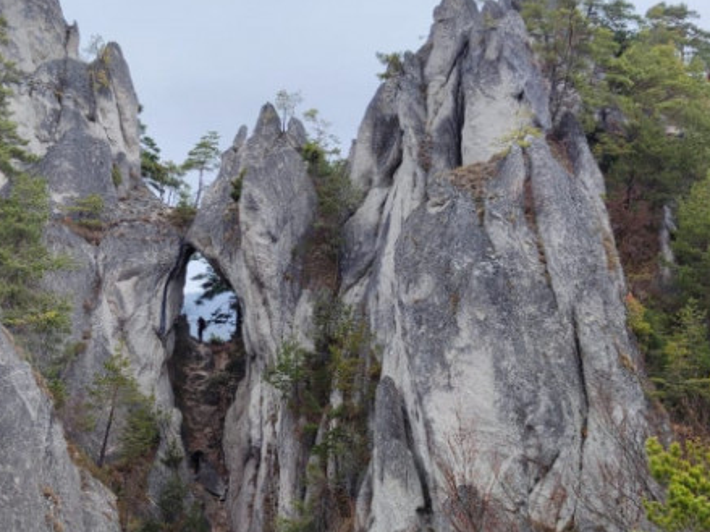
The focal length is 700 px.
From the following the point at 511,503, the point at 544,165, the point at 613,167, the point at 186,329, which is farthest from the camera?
the point at 186,329

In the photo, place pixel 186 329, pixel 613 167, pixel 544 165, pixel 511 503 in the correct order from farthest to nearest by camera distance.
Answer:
pixel 186 329
pixel 613 167
pixel 544 165
pixel 511 503

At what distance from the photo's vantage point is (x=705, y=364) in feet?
61.8

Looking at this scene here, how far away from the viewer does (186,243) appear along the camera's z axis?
31.1 m

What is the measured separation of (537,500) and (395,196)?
12.0 metres

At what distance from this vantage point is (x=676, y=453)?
8.15m

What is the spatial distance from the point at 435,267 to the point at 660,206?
33.3ft

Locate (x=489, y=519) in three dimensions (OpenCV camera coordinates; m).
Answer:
(2.86, 5.57, 15.67)

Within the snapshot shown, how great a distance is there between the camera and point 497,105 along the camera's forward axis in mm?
23573

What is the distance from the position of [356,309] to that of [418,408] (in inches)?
263

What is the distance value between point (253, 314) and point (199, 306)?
9655 millimetres

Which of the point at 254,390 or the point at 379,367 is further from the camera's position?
the point at 254,390

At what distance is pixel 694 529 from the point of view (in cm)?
786

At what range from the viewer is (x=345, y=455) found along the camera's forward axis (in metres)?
21.4

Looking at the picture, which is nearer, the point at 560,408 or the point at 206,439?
the point at 560,408

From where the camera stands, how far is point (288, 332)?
26.4 metres

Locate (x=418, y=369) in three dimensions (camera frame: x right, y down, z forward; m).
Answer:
(1.56, 2.71, 18.49)

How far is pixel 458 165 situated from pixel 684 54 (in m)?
25.8

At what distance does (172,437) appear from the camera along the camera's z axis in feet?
86.9

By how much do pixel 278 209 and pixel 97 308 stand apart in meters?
8.39

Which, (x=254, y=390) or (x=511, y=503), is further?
(x=254, y=390)

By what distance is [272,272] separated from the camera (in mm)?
27183

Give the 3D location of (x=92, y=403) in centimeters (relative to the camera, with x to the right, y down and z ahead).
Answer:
(-927, 487, 2345)
